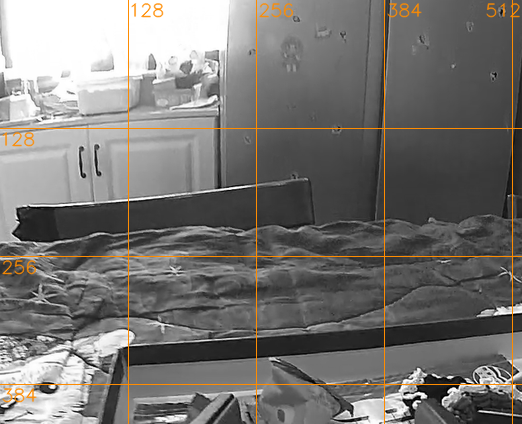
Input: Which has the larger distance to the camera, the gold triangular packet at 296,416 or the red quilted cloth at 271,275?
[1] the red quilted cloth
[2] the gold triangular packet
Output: 1
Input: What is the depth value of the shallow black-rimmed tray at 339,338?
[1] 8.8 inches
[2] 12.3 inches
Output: 2
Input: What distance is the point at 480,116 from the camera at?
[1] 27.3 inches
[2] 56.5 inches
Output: 2
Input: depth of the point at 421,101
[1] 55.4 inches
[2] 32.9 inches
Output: 1
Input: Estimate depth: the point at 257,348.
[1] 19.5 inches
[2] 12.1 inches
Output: 2
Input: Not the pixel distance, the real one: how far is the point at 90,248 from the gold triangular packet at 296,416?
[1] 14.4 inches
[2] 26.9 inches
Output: 1
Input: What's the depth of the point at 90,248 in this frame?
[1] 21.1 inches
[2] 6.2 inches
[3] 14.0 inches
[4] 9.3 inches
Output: 1
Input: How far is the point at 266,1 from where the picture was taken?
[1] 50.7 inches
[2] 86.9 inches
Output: 1
